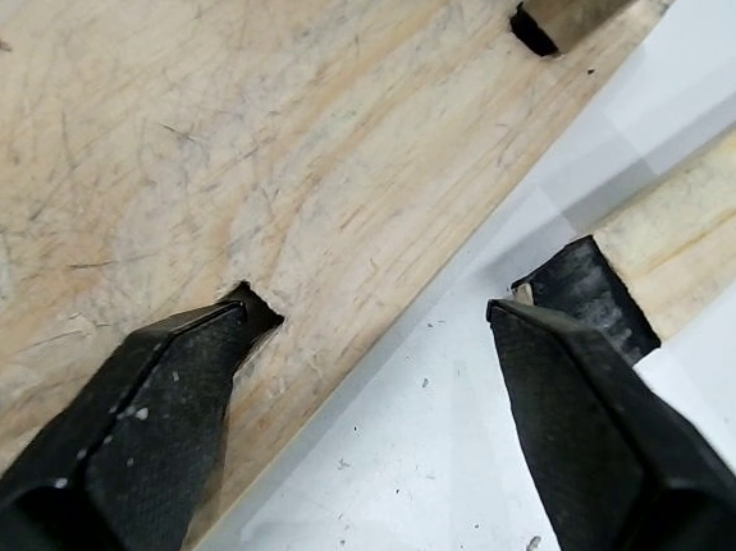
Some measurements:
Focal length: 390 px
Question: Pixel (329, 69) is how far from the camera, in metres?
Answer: Roughly 0.115 metres.

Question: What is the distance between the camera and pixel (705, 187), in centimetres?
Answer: Roughly 11.3 centimetres.

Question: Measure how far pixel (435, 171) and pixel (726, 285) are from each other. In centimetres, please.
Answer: Roughly 8.7 centimetres.

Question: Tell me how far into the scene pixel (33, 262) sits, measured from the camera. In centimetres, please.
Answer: Roughly 9.4 centimetres.

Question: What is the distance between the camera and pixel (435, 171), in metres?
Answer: Roughly 0.111 metres.

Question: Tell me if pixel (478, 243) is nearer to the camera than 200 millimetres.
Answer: Yes.

